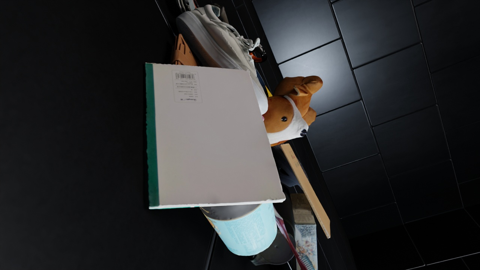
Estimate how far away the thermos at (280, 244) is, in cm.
63.7
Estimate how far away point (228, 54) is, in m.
0.562
